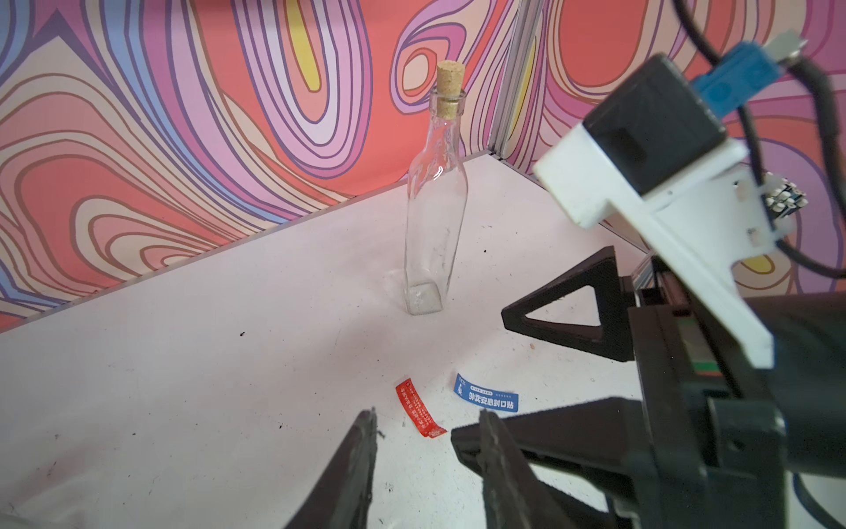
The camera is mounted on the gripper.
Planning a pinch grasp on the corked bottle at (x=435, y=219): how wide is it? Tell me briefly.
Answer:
Width-wise, the corked bottle at (x=435, y=219) comes in at 0.060 metres.
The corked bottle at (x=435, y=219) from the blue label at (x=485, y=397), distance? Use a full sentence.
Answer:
In the real scene, the corked bottle at (x=435, y=219) and the blue label at (x=485, y=397) are separated by 0.198 metres, point to point.
